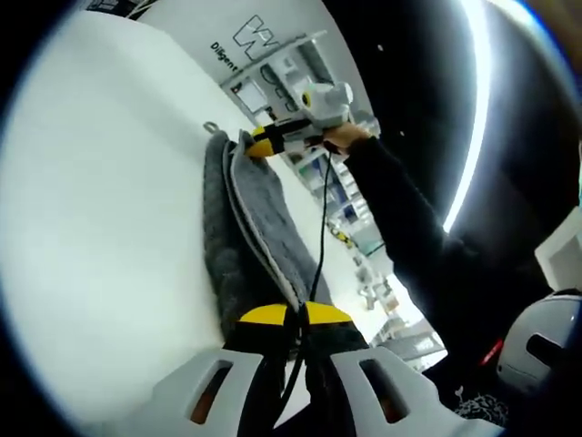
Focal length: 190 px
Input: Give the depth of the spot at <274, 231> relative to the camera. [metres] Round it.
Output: 0.22 m
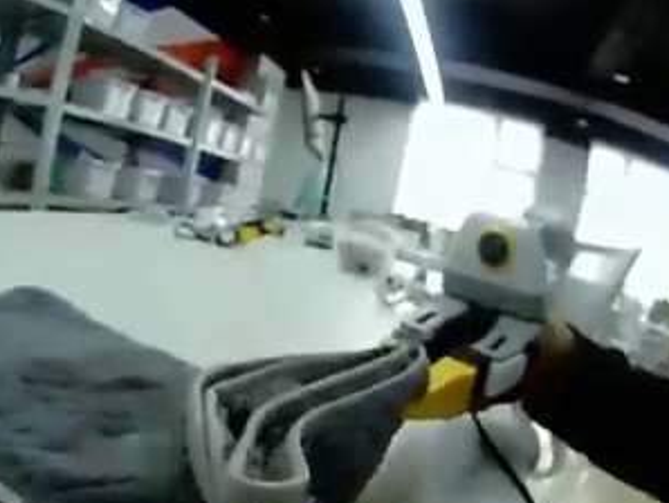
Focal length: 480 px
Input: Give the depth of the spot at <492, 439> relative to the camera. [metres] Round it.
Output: 0.34 m
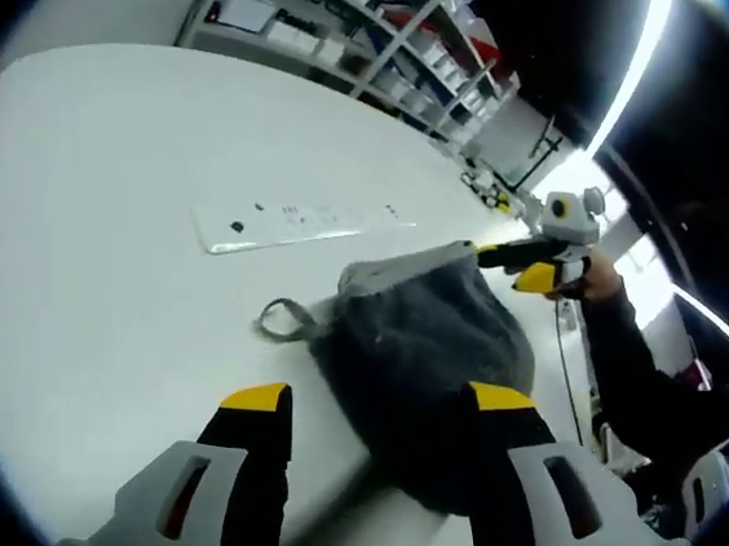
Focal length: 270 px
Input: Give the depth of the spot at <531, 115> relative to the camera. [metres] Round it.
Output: 4.27 m
